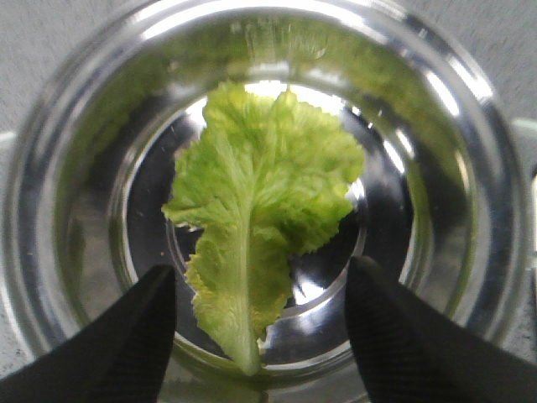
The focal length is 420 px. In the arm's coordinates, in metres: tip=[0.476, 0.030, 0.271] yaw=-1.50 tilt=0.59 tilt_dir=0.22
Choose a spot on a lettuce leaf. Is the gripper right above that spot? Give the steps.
Lettuce leaf: pixel (265, 176)
Going straight down, the gripper lands at: (274, 279)
Offset right in the picture ≈ -0.005 m
Offset up in the picture ≈ 0.065 m
Picture right, in the arm's axes = (cos(yaw), sin(yaw)) = (cos(-1.50), sin(-1.50)) = (0.071, -0.997)
Picture up, in the arm's axes = (-sin(yaw), cos(yaw)) = (0.997, 0.071)
Move = offset right × picture right + offset up × picture up = -0.005 × (0.071, -0.997) + 0.065 × (0.997, 0.071) = (0.064, 0.010) m
New position = tip + move = (0.476, 0.030) + (0.064, 0.010) = (0.540, 0.040) m
Length of the move = √(0.064² + 0.010²) = 0.065 m
Lined up (within 0.02 m)? 0.065 ≥ 0.02, so no
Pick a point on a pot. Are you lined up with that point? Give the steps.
Pot: pixel (440, 199)
Going straight down, the gripper lands at: (274, 279)
Offset right in the picture ≈ 0.088 m
Offset up in the picture ≈ 0.043 m
Picture right, in the arm's axes = (cos(yaw), sin(yaw)) = (cos(-1.50), sin(-1.50)) = (0.071, -0.997)
Picture up, in the arm's axes = (-sin(yaw), cos(yaw)) = (0.997, 0.071)
Move = offset right × picture right + offset up × picture up = 0.088 × (0.071, -0.997) + 0.043 × (0.997, 0.071) = (0.049, -0.085) m
New position = tip + move = (0.476, 0.030) + (0.049, -0.085) = (0.525, -0.055) m
Length of the move = √(0.049² + (-0.085)²) = 0.098 m
Lined up (within 0.02 m)? 0.098 ≥ 0.02, so no
